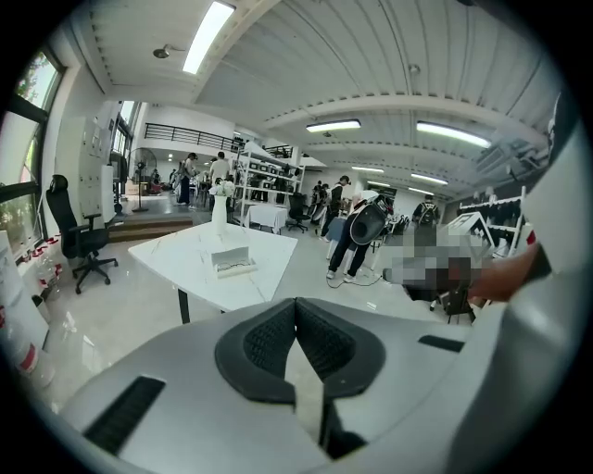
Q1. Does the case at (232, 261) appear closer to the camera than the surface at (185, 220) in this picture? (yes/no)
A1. yes

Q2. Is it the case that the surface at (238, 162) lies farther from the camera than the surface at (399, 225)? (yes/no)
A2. no

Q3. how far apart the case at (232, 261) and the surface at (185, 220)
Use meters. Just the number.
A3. 3.03

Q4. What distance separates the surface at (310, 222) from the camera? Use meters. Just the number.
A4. 5.00

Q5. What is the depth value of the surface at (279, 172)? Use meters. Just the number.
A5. 3.86

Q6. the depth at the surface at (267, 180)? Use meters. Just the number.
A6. 3.72

